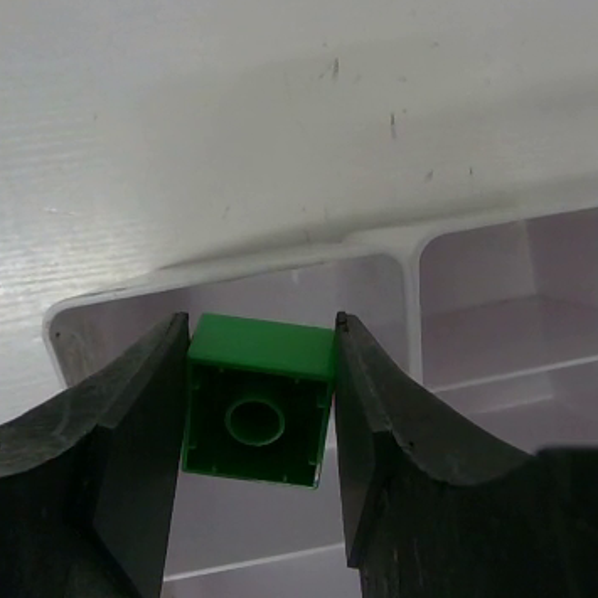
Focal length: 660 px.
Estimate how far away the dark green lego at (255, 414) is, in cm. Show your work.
Actual size ≈ 3.6 cm
Edges: (248, 479), (266, 322)
Size in pixels = √((266 - 248)² + (479 - 322)²) = 158 px
Distance = focal length × actual size / size in pixels = 660 × 3.6 / 158 = 15.0 cm
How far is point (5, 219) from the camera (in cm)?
29.4
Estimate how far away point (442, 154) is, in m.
0.31
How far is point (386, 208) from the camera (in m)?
0.31
